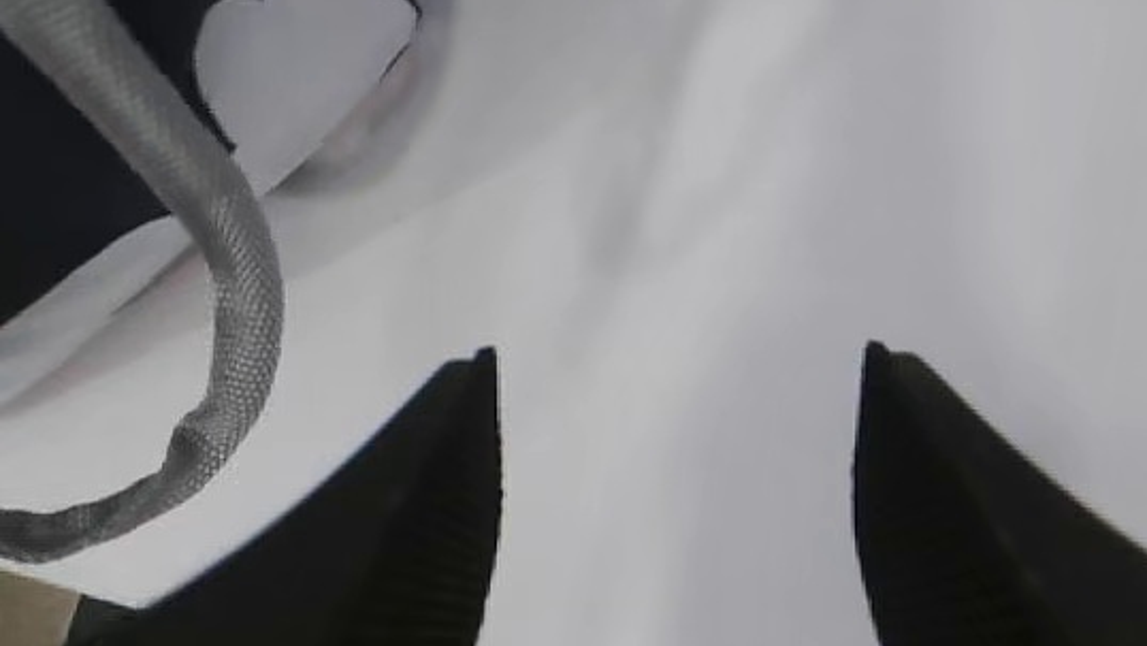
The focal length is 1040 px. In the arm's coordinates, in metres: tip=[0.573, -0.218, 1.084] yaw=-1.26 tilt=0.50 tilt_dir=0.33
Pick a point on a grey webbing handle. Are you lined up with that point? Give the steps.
Grey webbing handle: at (58, 20)
Where the gripper would land: (672, 326)
Gap right in the image: about -0.130 m
Gap up in the image: about 0.073 m
Image right, in the arm's axes = (cos(yaw), sin(yaw)) = (cos(-1.26), sin(-1.26)) = (0.306, -0.952)
Image up, in the arm's axes = (-sin(yaw), cos(yaw)) = (0.952, 0.306)
Move = gap right * image right + gap up * image up = -0.130 * (0.306, -0.952) + 0.073 * (0.952, 0.306) = (0.030, 0.146) m
New position = tip + move = (0.573, -0.218) + (0.030, 0.146) = (0.603, -0.072) m
Distance to move = sqrt(0.030^2 + 0.146^2) = 0.149 m
Lined up (within 0.02 m)? 0.149 >= 0.02, so no
